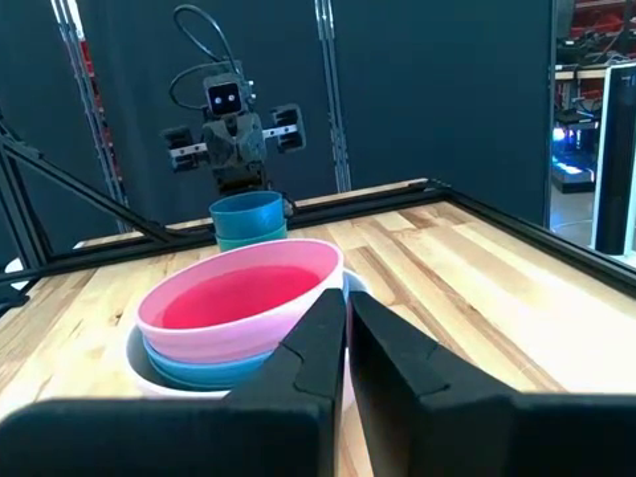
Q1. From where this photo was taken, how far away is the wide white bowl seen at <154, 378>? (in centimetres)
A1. Approximately 27.4 centimetres.

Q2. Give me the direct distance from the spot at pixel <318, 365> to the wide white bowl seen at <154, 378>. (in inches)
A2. I get 9.6 inches.

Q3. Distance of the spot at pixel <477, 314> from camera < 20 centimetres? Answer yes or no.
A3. No

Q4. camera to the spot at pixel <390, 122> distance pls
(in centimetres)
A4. Estimated at 171.5 centimetres.

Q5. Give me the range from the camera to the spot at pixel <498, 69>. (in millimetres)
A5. Depth: 1720 millimetres.

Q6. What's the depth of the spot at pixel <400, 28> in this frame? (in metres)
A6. Somewhere near 1.620 metres.

